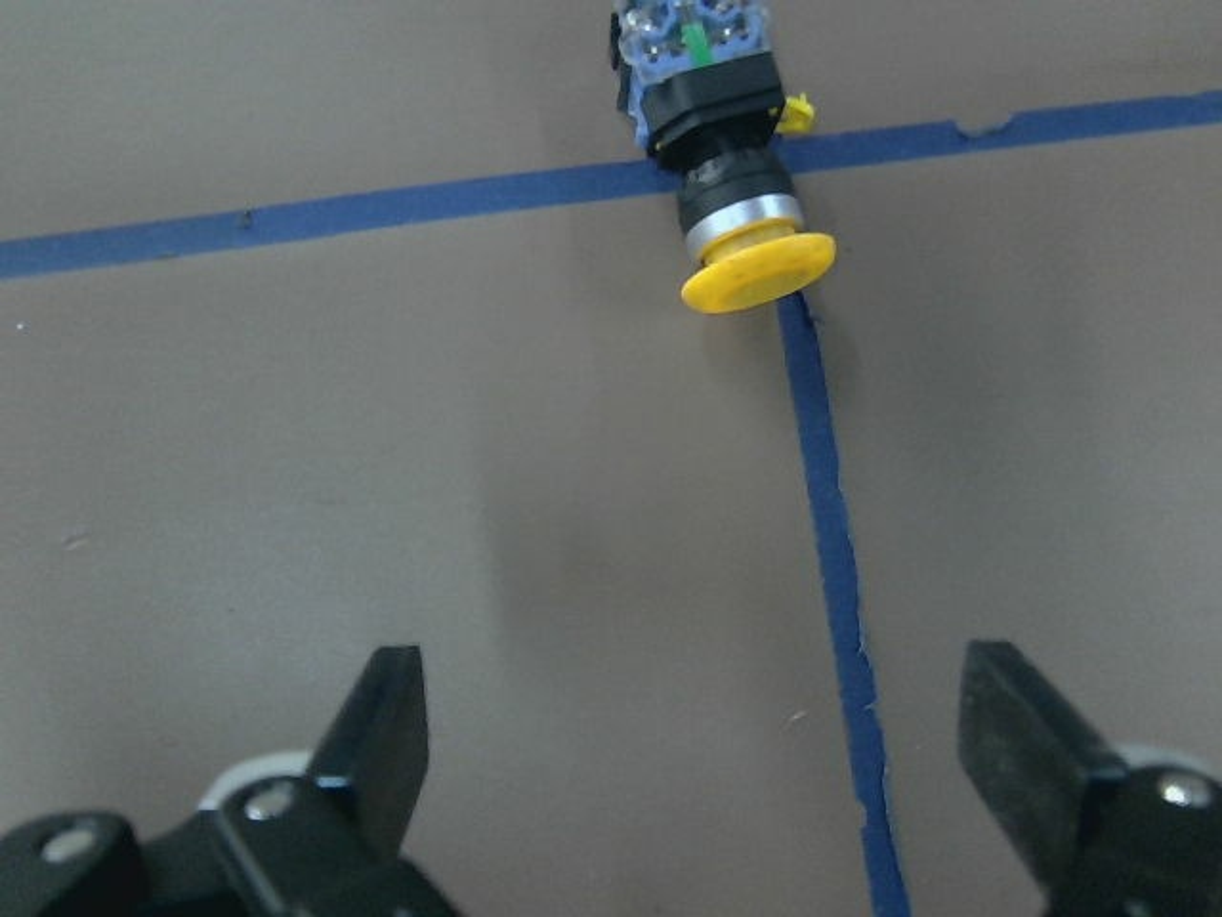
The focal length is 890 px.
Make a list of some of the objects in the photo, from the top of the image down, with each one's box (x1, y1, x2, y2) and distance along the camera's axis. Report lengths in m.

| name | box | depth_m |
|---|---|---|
| blue tape | [0, 92, 1222, 281] | 0.230 |
| yellow push button switch | [682, 225, 836, 313] | 0.207 |
| blue tape | [779, 294, 911, 917] | 0.239 |

